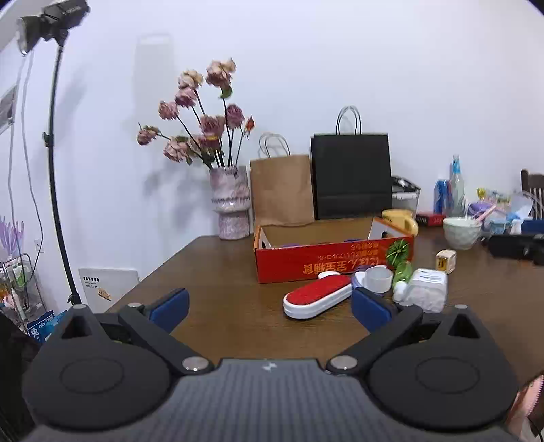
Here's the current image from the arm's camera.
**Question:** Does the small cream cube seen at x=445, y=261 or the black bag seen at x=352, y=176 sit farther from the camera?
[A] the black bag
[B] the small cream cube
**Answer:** A

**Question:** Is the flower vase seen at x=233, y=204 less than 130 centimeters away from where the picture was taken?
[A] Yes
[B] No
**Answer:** A

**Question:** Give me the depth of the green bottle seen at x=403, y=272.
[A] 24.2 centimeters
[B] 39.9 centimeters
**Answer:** B

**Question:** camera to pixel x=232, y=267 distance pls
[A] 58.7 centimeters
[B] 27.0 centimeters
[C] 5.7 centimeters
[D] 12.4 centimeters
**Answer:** A

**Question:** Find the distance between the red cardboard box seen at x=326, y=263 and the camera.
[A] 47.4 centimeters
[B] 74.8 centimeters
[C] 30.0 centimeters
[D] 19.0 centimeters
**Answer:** A

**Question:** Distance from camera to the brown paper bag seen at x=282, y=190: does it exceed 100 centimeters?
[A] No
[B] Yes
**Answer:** A

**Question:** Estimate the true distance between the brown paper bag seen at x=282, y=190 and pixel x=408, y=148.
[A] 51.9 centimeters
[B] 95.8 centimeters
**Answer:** A

